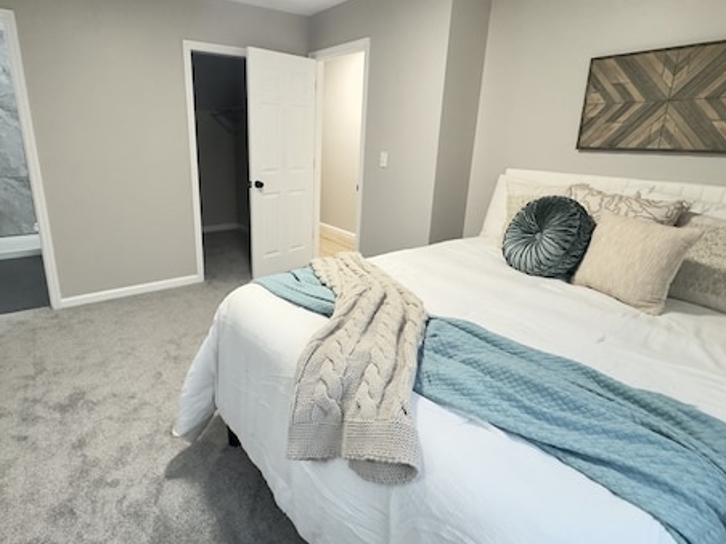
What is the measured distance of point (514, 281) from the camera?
1954 mm

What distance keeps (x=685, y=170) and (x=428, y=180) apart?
4.53ft

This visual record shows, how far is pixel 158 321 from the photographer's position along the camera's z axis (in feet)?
9.40

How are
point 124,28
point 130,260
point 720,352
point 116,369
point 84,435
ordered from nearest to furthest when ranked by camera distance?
point 720,352, point 84,435, point 116,369, point 124,28, point 130,260

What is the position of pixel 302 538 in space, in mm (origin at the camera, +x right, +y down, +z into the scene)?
(-206, 863, 1361)

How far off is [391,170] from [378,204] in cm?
31

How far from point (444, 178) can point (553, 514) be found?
2.46m

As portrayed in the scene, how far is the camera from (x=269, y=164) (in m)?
3.55

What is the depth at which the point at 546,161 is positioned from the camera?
2722mm

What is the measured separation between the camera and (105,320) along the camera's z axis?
283cm

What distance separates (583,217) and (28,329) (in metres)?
3.45

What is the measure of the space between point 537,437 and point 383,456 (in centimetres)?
33

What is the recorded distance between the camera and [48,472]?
62.5 inches

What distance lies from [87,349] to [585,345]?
106 inches

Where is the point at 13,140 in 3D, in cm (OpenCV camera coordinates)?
(-381, -144, 400)

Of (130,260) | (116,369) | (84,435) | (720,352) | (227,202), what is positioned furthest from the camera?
(227,202)

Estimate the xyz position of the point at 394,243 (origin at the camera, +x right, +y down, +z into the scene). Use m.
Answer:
(0.23, -0.24, 3.35)

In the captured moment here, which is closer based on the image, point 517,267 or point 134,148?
point 517,267

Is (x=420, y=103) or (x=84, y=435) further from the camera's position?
(x=420, y=103)

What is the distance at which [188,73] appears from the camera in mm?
3054

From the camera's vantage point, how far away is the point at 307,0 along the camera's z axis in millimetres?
3216

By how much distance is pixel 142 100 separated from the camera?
2915mm

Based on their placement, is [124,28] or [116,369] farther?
[124,28]
